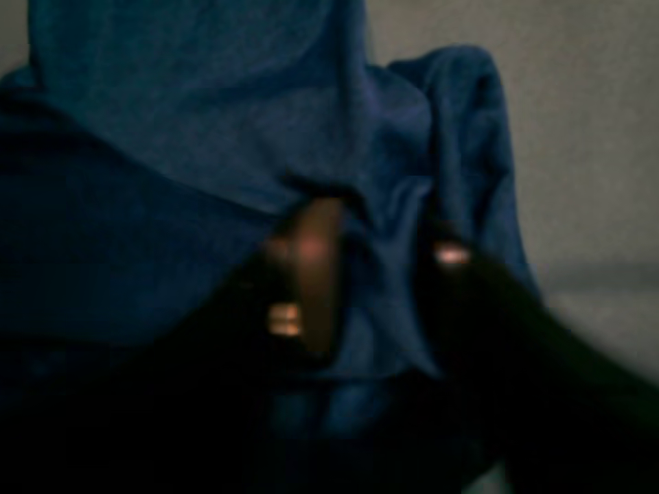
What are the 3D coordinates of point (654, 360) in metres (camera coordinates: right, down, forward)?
(0.097, 0.034, 0.101)

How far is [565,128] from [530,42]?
0.03 meters

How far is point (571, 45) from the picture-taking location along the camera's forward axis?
0.11m

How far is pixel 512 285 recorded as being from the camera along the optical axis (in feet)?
0.24

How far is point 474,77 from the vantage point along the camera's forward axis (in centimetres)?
10.9

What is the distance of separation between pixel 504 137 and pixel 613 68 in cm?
4.1

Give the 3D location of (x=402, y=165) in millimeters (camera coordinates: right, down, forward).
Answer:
(21, -24, 107)

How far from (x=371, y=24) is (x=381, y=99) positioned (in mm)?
46

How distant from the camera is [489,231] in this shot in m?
0.10

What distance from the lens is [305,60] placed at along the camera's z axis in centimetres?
12.2

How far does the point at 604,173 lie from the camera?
10.6 cm

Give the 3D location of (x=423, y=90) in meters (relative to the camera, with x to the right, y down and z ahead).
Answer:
(0.028, -0.046, 0.107)

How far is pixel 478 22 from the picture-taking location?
12.1 centimetres

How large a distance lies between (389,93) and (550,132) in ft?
0.18

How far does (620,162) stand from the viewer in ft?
0.34

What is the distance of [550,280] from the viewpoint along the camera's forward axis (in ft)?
0.37

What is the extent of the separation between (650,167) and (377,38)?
0.10m

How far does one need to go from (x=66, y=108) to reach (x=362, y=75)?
0.341 feet
